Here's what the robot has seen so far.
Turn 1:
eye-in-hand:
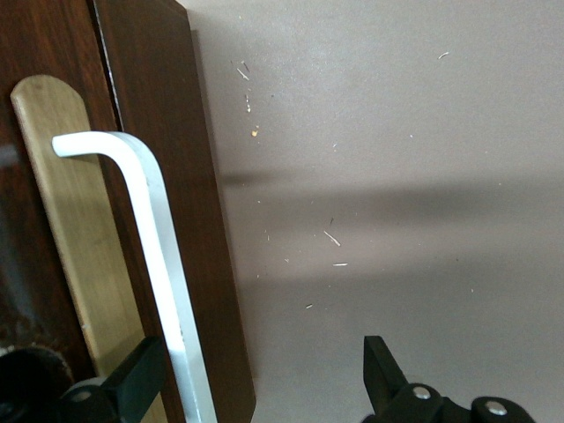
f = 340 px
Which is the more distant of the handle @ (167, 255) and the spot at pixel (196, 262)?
the spot at pixel (196, 262)

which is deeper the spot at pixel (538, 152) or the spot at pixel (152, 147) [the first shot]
the spot at pixel (538, 152)

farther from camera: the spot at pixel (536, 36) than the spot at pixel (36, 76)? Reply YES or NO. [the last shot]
YES

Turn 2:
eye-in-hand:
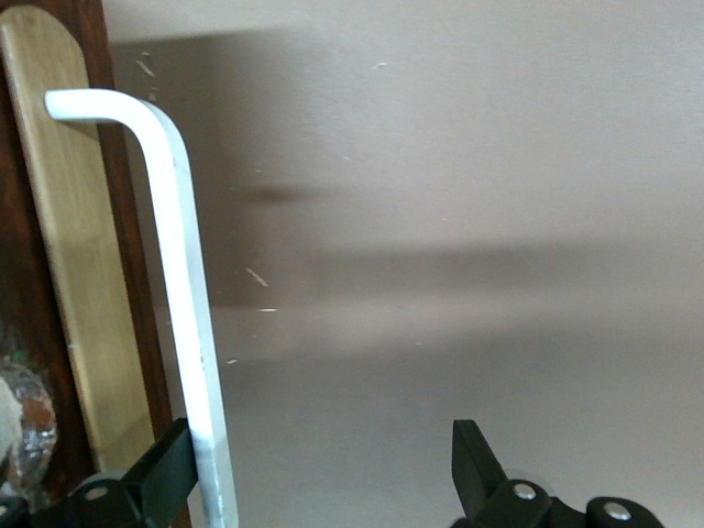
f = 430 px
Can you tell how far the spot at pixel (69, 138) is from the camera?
5.3 in

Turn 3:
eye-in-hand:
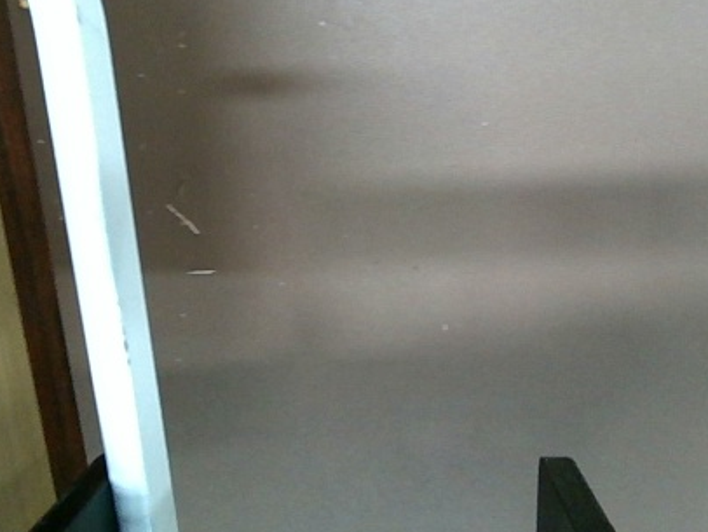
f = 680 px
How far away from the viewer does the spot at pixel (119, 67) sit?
10.3 in

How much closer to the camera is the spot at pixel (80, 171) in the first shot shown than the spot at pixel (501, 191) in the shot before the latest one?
5.1 in

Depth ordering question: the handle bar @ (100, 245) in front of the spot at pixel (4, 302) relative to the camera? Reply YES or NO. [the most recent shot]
YES

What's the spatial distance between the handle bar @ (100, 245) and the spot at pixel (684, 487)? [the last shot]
10.5 in

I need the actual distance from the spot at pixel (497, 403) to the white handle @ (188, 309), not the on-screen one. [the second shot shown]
9.2 in

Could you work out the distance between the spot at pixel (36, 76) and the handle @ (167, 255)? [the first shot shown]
3.0 in

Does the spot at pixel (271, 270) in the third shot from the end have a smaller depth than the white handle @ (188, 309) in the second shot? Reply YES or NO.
NO

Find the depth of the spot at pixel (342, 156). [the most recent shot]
10.3 in

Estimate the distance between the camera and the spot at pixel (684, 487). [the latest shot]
11.3 in

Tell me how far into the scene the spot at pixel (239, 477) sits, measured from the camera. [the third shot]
12.3 in

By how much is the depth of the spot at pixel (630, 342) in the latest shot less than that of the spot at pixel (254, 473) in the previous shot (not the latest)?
1.9 in

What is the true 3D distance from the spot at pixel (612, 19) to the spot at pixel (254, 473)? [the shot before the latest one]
14.7 in

